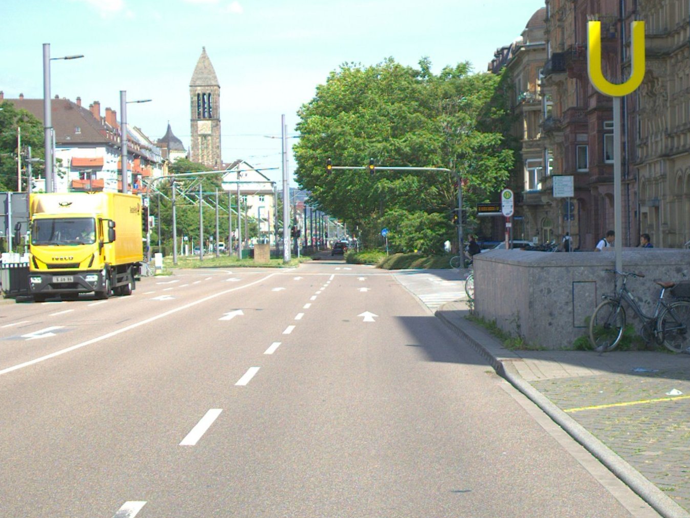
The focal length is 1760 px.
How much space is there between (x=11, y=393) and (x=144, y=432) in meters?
3.93

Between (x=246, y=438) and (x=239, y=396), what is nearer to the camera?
(x=246, y=438)

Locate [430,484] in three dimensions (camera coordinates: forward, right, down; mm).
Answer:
(11036, 537, 1410)

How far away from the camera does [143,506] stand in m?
10.1

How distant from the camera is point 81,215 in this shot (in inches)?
2088

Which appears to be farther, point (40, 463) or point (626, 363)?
point (626, 363)

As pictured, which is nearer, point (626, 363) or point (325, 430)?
point (325, 430)

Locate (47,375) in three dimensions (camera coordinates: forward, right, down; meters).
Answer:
(20.00, -3.37, 1.31)

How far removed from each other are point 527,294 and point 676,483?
622 inches

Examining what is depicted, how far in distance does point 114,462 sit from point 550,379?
8237 mm

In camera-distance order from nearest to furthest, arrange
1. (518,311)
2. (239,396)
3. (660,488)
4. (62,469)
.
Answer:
(660,488)
(62,469)
(239,396)
(518,311)

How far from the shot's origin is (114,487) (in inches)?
428

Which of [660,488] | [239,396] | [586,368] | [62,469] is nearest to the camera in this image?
[660,488]

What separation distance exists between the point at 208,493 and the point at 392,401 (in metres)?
6.43

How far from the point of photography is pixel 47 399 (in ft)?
55.8

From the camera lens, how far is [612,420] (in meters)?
14.8

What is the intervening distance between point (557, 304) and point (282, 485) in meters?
13.4

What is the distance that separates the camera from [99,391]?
17.9m

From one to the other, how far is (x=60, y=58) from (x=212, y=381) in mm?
46000

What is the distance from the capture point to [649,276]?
941 inches

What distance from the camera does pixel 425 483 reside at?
11.3 metres

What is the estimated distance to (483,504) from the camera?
10.2m

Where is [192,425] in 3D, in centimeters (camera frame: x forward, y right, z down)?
(1465, -127, 137)
